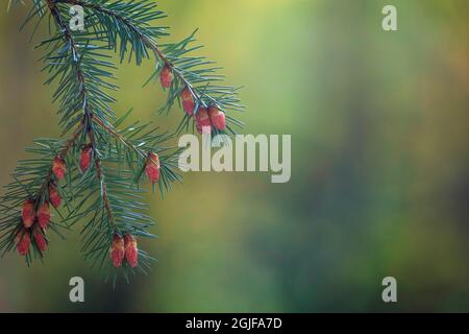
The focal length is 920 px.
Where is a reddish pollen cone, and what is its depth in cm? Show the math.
Location: (131, 251)
Endpoints: (128, 234), (133, 267)
Size in pixels = sqrt((133 - 128)^2 + (267 - 234)^2) = 33 px
Real size: about 1.5 cm
Distance from the camera = focal length * real size / size in pixels = 920 * 1.5 / 33 = 41.8 cm
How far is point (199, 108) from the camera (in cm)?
40.4
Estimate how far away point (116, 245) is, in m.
0.407
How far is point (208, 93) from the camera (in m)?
0.420
